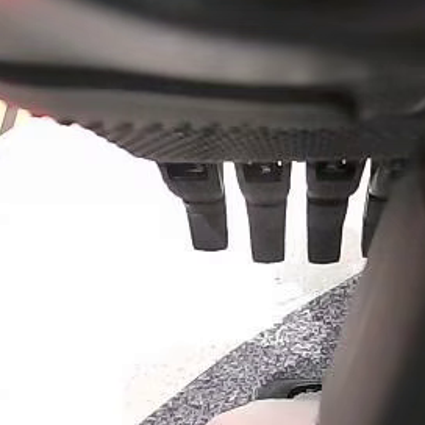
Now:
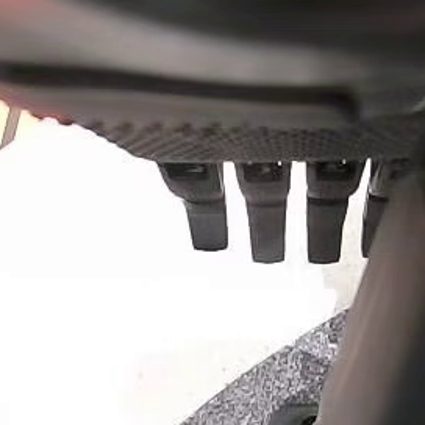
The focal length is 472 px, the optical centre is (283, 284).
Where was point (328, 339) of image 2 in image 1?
[315, 317]
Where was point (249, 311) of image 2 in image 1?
[239, 291]
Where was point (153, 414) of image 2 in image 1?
[144, 390]
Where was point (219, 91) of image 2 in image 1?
on the gripper
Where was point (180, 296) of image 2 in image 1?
[172, 276]
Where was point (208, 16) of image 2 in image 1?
on the gripper
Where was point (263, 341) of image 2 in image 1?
[252, 319]
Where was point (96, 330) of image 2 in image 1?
[88, 309]
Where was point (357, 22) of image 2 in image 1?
on the gripper
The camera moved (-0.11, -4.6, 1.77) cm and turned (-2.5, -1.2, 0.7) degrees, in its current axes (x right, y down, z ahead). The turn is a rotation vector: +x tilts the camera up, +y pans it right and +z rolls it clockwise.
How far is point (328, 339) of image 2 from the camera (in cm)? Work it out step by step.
Match in image 1: (315, 317)
Lens distortion: small
With the camera's turn undone = (315, 317) rotated by (2.5, 1.2, -0.7) degrees = (325, 296)
Disparity in y = 296 - 339 = -43 px
Pixels from centre = 296 - 284 = 12 px
Depth = (focal length * move down - pixels from centre * move ahead) / disparity = (472 * (-4.6) - 12 * 1.77) / (-43) = (-2171.2 - 21.24) / (-43) = -2192.44 / (-43) = 51.0 cm
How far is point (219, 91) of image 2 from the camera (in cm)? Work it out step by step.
Match in image 1: it moves with the camera, so can't triangulate
Depth by eye ~ 5.9 cm
